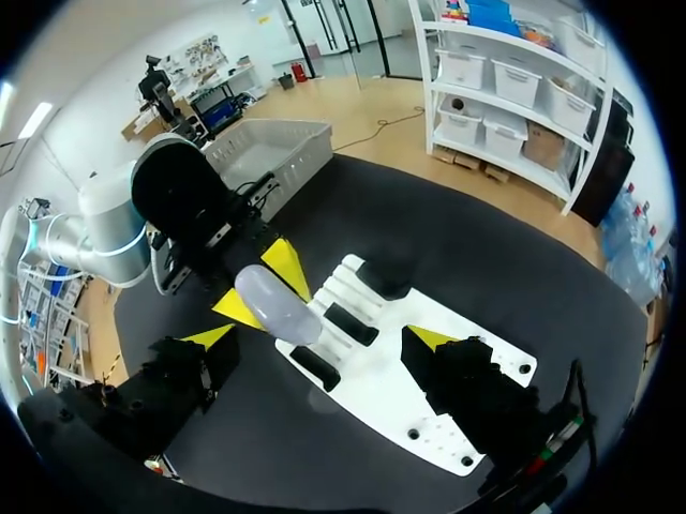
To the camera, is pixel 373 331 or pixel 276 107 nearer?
pixel 373 331

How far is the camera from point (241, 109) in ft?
10.84

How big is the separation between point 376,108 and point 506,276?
2.47 metres

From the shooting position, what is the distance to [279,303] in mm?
104

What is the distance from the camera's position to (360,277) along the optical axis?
0.26 meters

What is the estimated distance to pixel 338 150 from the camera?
1801 millimetres

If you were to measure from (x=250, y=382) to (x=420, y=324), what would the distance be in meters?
0.22

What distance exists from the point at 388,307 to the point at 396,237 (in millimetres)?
105

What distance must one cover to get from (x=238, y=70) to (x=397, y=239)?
476.1cm

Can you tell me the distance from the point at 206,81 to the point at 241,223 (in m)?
4.45

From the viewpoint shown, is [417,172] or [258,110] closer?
[417,172]

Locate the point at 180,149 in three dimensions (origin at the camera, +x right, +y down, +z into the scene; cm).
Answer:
(-10.6, -7.2, 12.5)

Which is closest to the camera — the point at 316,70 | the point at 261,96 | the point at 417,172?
the point at 417,172

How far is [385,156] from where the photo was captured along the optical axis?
1.60 m

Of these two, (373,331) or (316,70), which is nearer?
(373,331)

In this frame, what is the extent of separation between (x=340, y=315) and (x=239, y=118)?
4.03 m

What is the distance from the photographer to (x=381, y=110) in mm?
2051

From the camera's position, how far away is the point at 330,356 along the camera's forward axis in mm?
239

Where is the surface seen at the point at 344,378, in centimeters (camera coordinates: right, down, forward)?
(1.7, 14.2, 22.1)

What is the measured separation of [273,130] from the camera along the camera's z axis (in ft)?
1.68

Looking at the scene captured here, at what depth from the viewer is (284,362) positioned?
25.2 cm

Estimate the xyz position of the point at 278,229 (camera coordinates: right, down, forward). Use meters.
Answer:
(-0.085, -0.034, 0.374)

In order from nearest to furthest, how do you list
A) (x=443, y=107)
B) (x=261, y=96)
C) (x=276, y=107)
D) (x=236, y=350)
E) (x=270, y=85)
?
(x=236, y=350) → (x=443, y=107) → (x=276, y=107) → (x=261, y=96) → (x=270, y=85)
